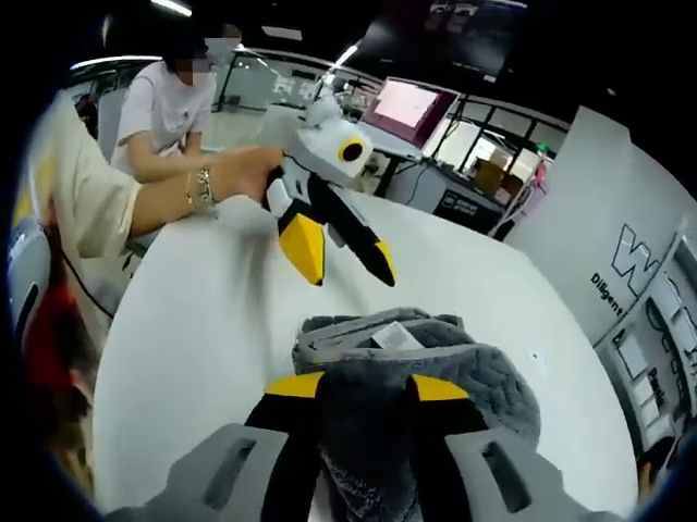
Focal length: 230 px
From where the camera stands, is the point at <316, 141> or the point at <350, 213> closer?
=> the point at <316, 141>
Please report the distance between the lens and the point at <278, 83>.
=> 382.2 centimeters
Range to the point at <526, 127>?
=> 237.2 centimeters
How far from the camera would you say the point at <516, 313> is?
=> 41.0 centimeters
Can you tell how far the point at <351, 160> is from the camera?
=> 20.6 centimeters
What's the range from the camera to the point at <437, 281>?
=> 36.9 centimeters
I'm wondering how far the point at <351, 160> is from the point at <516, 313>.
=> 44.6 centimeters
